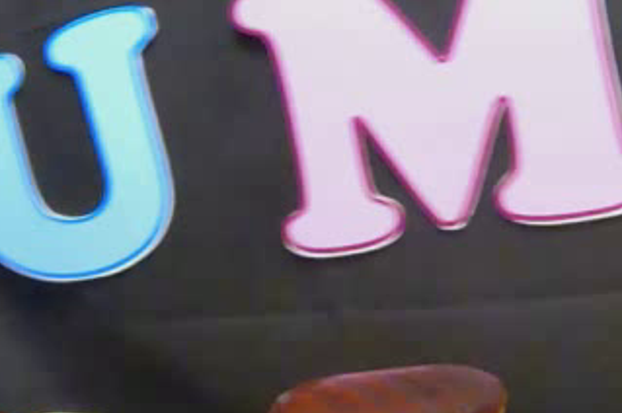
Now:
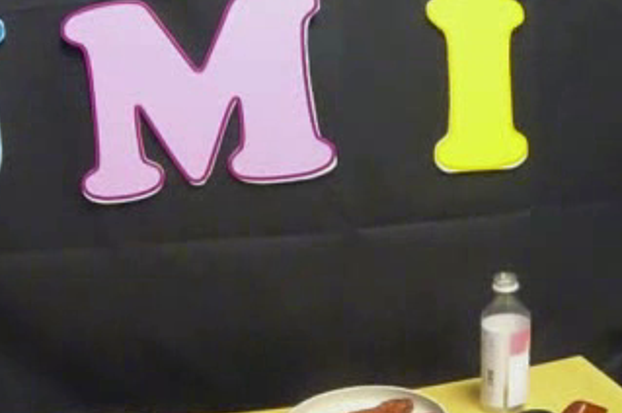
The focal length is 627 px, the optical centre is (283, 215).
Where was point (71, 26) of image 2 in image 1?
[246, 8]
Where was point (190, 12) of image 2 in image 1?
out of view
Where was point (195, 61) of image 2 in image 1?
[436, 45]
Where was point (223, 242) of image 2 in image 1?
[491, 306]
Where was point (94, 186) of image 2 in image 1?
[302, 234]
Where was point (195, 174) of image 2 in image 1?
[448, 214]
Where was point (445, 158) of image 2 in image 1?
out of view
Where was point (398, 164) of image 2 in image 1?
out of view
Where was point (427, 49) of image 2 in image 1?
out of view
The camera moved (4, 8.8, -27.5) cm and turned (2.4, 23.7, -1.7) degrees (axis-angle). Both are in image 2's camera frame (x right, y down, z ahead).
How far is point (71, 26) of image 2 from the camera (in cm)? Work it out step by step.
In image 1: (246, 8)
Lens distortion: too large to triangulate
Depth ≈ 80.4 cm
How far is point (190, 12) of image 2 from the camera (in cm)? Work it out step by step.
In image 1: out of view, so can't triangulate
Depth ≈ 83.0 cm
